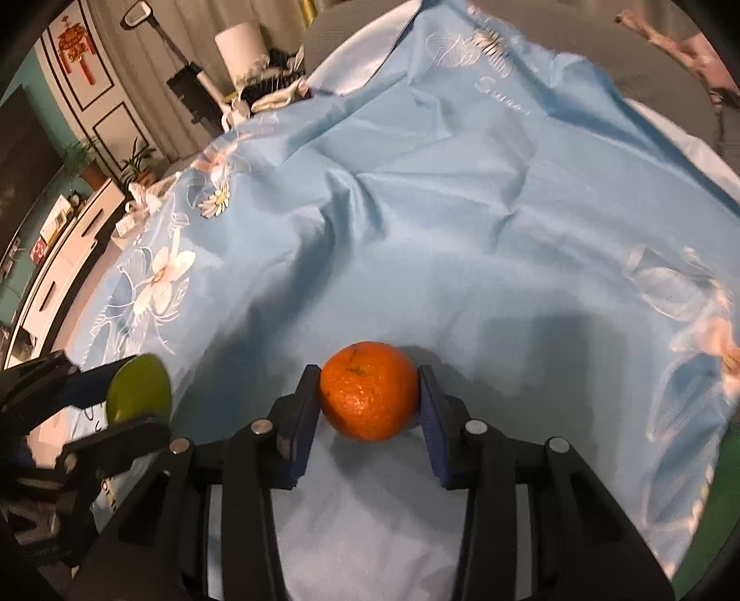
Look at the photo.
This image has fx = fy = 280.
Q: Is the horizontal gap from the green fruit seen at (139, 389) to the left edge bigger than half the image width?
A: no
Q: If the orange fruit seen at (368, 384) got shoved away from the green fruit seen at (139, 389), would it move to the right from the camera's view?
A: yes
